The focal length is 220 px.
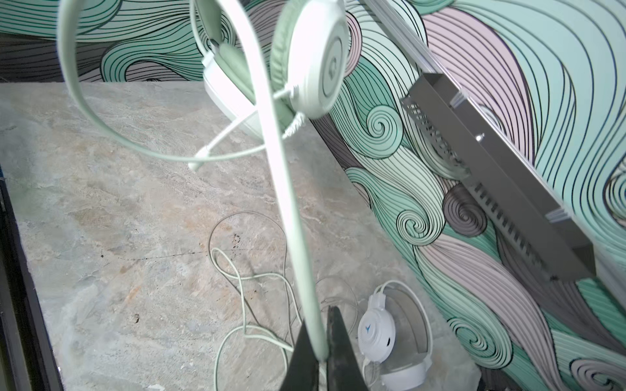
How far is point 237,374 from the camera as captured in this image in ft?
1.266

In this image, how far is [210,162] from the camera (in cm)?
55.7

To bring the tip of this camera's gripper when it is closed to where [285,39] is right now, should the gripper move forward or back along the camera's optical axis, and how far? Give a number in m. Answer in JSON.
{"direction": "forward", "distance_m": 0.088}

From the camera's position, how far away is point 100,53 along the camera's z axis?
53.4 cm

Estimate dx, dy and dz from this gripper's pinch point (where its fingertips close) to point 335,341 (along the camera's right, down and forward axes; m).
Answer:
(0.006, -0.002, -0.018)

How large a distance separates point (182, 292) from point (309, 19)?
17.90 inches

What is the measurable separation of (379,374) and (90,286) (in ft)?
1.890

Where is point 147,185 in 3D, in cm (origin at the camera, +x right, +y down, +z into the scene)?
(-37.1, -1.4, 46.7)

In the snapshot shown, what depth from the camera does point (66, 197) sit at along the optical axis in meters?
0.396

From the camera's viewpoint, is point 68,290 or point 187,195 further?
point 187,195

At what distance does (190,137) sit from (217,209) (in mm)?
202

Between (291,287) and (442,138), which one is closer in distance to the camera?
(442,138)

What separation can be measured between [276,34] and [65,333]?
0.483 metres

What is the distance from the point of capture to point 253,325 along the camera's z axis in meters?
0.432

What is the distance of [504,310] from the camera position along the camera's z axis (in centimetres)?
55.9

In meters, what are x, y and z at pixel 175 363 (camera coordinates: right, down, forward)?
(-0.238, 0.261, 0.358)

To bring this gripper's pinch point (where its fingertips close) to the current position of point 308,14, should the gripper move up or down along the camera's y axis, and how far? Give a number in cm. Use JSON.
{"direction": "up", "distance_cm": 18.7}

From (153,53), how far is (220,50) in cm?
58.1

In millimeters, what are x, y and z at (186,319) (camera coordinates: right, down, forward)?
(-241, 211, 390)

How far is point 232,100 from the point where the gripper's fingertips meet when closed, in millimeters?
186

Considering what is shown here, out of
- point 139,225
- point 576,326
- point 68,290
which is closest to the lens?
point 68,290

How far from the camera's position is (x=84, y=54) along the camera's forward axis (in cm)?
52.0

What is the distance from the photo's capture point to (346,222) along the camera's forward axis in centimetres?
67.1

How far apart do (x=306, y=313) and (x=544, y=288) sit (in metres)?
0.666

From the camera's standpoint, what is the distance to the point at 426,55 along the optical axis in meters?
0.501

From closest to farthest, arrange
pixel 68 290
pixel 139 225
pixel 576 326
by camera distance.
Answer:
1. pixel 68 290
2. pixel 139 225
3. pixel 576 326

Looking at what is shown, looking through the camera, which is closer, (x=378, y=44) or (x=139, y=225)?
(x=139, y=225)
